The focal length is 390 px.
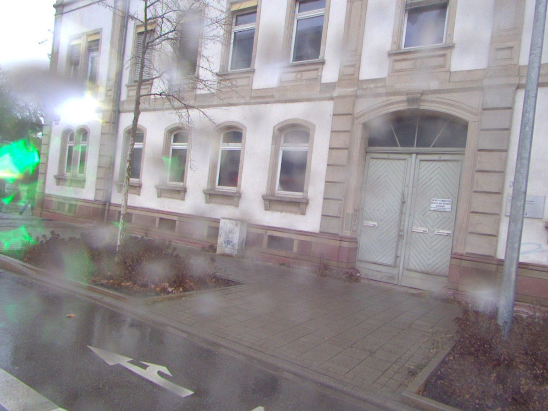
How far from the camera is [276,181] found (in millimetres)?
11387

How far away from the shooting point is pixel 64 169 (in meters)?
18.1

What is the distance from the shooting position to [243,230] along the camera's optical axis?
449 inches

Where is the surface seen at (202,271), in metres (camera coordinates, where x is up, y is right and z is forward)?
(-1.26, -1.39, 7.80)

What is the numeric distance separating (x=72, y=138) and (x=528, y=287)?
722 inches

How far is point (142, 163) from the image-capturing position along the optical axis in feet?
48.7

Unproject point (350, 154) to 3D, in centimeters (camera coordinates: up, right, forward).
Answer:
(125, 195, 988)

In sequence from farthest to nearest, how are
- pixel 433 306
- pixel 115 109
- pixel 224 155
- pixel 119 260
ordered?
pixel 115 109, pixel 224 155, pixel 119 260, pixel 433 306

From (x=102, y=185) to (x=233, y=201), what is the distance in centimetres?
651

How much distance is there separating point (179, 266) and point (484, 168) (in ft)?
21.2

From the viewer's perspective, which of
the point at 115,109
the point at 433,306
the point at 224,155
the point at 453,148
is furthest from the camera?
the point at 115,109

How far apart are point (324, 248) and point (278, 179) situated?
2.55 m

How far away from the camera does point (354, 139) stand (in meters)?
9.86

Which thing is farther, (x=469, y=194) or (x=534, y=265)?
(x=469, y=194)

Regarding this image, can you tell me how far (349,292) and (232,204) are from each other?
5.40 metres

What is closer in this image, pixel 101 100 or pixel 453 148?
pixel 453 148

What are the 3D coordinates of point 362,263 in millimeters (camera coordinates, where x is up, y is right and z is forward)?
(-1443, 2290, 9937)

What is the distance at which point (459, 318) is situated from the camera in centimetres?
787

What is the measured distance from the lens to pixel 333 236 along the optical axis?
9.89 meters

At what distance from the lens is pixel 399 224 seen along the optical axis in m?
9.44

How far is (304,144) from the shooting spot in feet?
36.0

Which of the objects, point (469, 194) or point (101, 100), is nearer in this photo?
point (469, 194)

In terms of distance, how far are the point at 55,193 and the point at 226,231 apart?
10.5 meters
